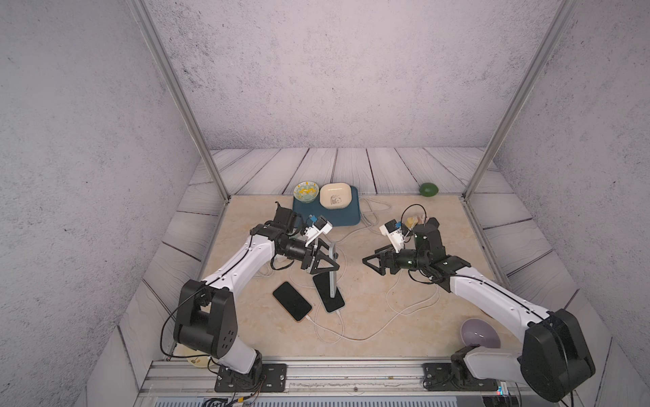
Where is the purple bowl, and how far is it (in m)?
(470, 330), 0.793 m
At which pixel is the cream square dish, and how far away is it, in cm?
(334, 195), 119.2 cm
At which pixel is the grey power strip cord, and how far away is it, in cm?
(366, 199), 120.9 cm
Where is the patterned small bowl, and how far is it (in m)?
(304, 191), 1.210 m
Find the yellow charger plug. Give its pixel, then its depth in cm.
(411, 221), 104.2 cm
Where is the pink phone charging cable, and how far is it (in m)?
(307, 316), 0.862 m
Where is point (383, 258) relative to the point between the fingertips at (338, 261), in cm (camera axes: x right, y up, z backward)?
12.5, 1.4, 3.4
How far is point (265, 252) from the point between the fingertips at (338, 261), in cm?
23.4
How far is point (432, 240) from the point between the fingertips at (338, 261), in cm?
26.5
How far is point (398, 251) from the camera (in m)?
0.731
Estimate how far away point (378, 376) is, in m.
0.758
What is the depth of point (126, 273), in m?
0.669
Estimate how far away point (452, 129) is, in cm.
101.4
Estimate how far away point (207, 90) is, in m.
0.895
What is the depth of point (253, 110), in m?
0.953
